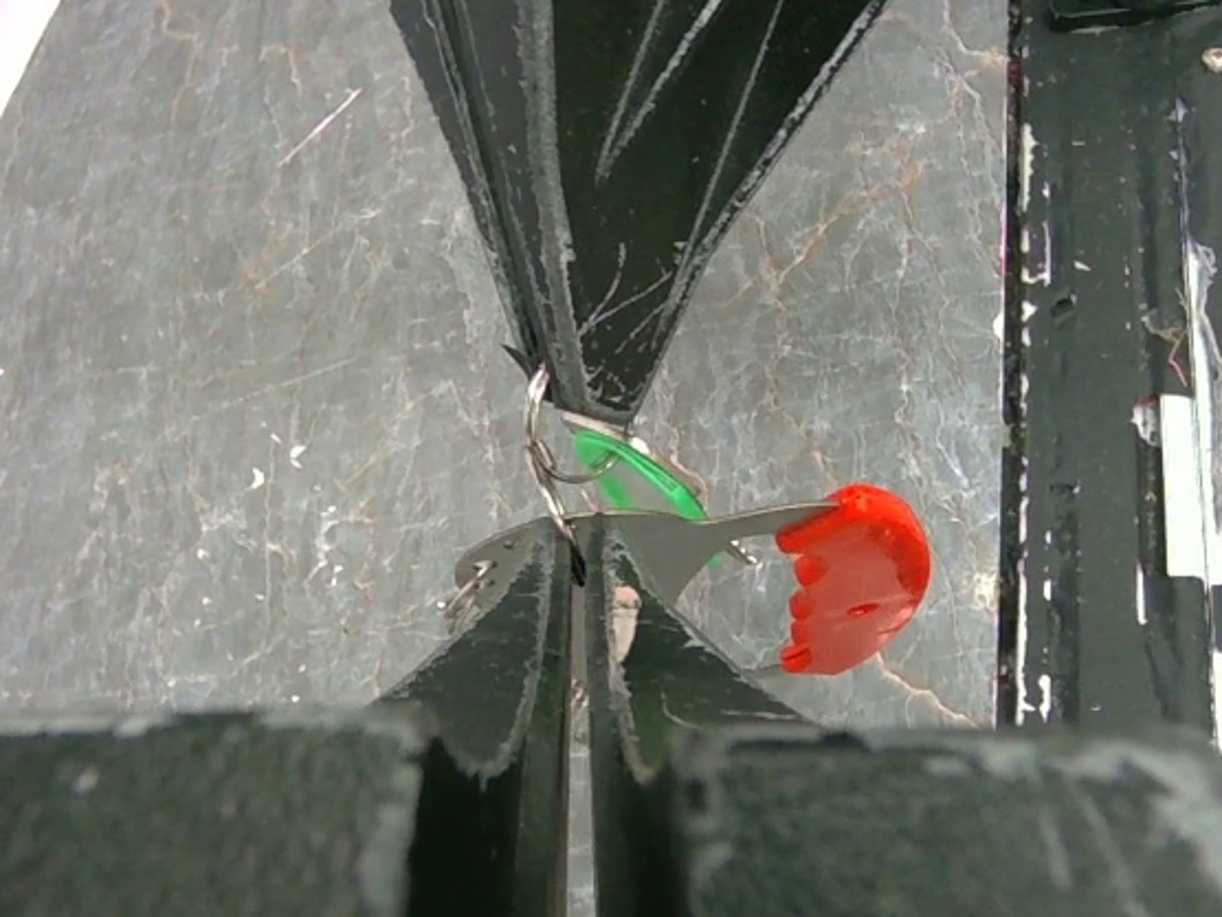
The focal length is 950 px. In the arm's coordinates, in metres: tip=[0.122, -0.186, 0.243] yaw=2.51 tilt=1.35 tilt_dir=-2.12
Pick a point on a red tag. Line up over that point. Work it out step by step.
Red tag: at (860, 546)
Going straight down, the gripper lands at: (809, 732)
Error right in the picture ≈ 0.038 m
Error up in the picture ≈ 0.007 m
Picture right, in the arm's axes = (cos(yaw), sin(yaw)) = (cos(2.51), sin(2.51)) = (-0.807, 0.590)
Picture up, in the arm's axes = (-sin(yaw), cos(yaw)) = (-0.590, -0.807)
Move = error right · picture right + error up · picture up = 0.038 · (-0.807, 0.590) + 0.007 · (-0.590, -0.807) = (-0.035, 0.017) m
Goal = tip + move = (0.122, -0.186) + (-0.035, 0.017) = (0.087, -0.169) m
Length of the move = √((-0.035)² + 0.017²) = 0.039 m
Lined up before moving (within 0.02 m)? 0.039 ≥ 0.02, so no
